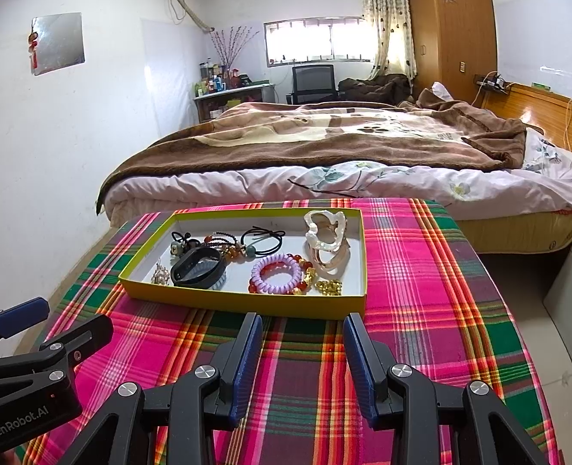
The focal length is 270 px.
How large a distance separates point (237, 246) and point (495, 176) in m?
0.771

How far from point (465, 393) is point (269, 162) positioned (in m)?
0.738

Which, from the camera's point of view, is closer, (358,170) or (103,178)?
(358,170)

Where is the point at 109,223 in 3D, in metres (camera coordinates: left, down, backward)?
(1.125, -0.084, -1.419)

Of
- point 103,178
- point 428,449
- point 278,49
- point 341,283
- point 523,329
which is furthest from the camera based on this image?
point 278,49

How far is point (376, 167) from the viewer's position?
0.654 metres

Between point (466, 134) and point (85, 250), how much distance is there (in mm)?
2185

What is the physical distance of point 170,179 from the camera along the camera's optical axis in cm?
74.8

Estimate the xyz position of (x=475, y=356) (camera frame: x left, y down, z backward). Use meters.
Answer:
(-0.163, 0.104, -0.167)

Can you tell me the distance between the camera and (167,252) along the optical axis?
0.356 m

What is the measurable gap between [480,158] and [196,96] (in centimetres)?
253.9

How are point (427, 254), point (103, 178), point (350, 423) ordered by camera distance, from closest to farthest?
point (350, 423)
point (427, 254)
point (103, 178)

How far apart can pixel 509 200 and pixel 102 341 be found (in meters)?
0.885

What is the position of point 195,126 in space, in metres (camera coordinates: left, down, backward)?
(0.413, -0.487, -1.099)

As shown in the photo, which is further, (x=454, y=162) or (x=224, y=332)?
(x=454, y=162)

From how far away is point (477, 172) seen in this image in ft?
2.052

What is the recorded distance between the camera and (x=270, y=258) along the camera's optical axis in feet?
0.943

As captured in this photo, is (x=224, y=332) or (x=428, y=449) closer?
(x=428, y=449)

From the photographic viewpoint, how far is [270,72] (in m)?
2.483

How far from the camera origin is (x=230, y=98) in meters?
2.449

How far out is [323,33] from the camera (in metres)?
2.207

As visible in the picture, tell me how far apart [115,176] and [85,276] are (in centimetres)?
57.3

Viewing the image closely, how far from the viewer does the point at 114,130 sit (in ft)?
4.602
